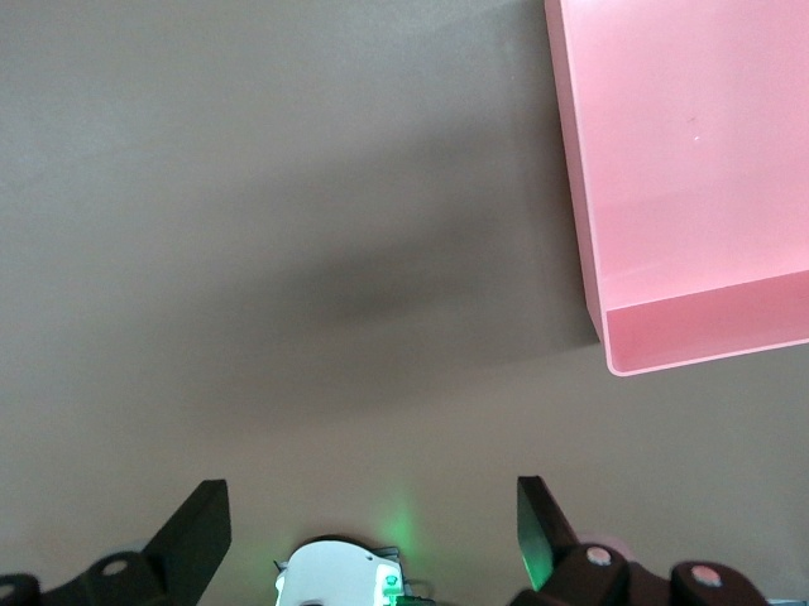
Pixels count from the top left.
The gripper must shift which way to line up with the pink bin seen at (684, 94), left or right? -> right
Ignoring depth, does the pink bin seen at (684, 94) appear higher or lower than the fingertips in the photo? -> higher
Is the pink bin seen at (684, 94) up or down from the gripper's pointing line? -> up
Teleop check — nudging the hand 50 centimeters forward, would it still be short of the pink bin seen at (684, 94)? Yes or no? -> no
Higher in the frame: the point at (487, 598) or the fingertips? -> the fingertips
